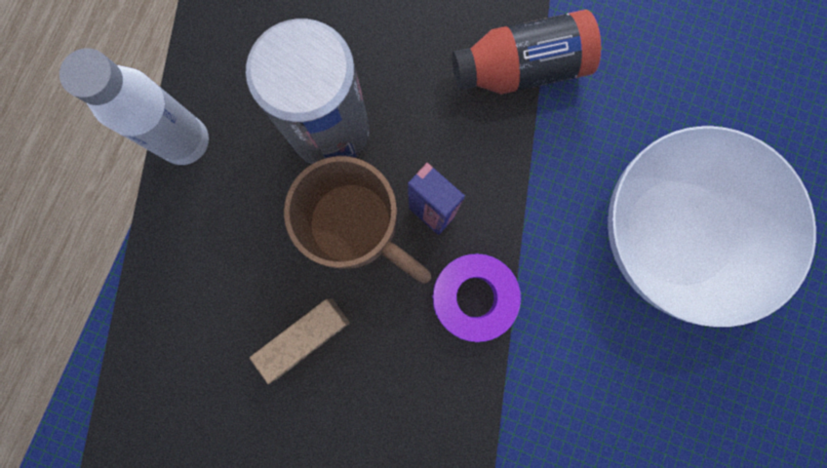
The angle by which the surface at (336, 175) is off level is 86°.
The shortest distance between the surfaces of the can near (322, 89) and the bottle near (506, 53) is 0.077m.
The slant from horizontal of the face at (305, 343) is 0°.
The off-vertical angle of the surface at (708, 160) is 43°.
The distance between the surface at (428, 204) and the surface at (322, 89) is 0.097m.
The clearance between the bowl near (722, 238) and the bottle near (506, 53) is 0.074m.
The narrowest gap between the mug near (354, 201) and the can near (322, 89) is 0.010m.
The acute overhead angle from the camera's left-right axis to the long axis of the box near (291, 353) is 37°.
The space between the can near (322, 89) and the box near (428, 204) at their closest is 0.060m.
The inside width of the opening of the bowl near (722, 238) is 0.144m.
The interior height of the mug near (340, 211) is 0.060m.
